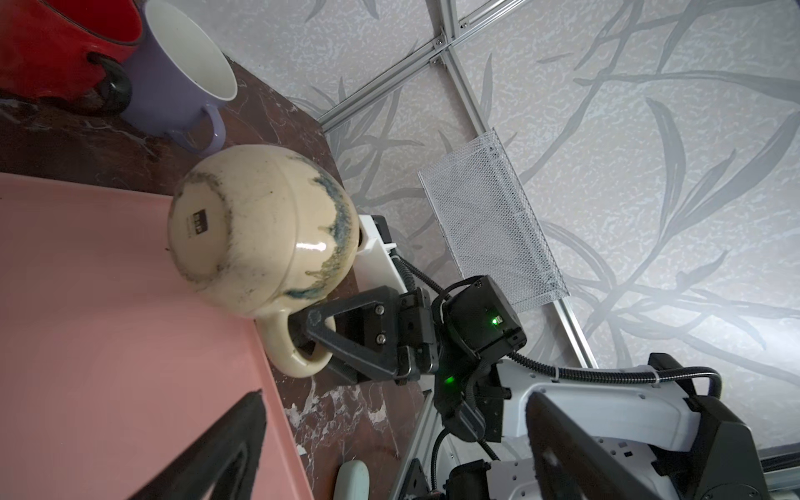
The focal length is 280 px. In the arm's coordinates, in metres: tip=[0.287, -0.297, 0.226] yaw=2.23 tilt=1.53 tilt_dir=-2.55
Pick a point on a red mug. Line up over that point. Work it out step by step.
Red mug: pixel (68, 42)
Spot straight below the gripper: below the image
Error right in the image ~ -0.197 m
Error up in the image ~ 0.172 m
Image right, in the arm's axes = (cos(yaw), sin(yaw)) = (cos(2.23), sin(2.23)) = (-0.612, 0.790)
Image up, in the arm's axes = (-sin(yaw), cos(yaw)) = (-0.790, -0.612)
Move = error right * image right + error up * image up = -0.197 * (-0.612, 0.790) + 0.172 * (-0.790, -0.612) = (-0.015, -0.261) m
Goal = tip + move = (0.287, -0.297) + (-0.015, -0.261) = (0.272, -0.558) m
Distance to move = sqrt((-0.015)**2 + (-0.261)**2) = 0.261 m
Lined up before moving (within 0.02 m)? 0.261 >= 0.02, so no
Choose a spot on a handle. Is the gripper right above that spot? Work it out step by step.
Handle: pixel (212, 111)
Spot straight below the gripper: below the image
Error right in the image ~ -0.138 m
Error up in the image ~ 0.253 m
Image right, in the arm's axes = (cos(yaw), sin(yaw)) = (cos(2.23), sin(2.23)) = (-0.612, 0.790)
Image up, in the arm's axes = (-sin(yaw), cos(yaw)) = (-0.790, -0.612)
Move = error right * image right + error up * image up = -0.138 * (-0.612, 0.790) + 0.253 * (-0.790, -0.612) = (-0.115, -0.264) m
Goal = tip + move = (0.287, -0.297) + (-0.115, -0.264) = (0.172, -0.561) m
Distance to move = sqrt((-0.115)**2 + (-0.264)**2) = 0.288 m
Lined up (within 0.02 m)? 0.288 >= 0.02, so no
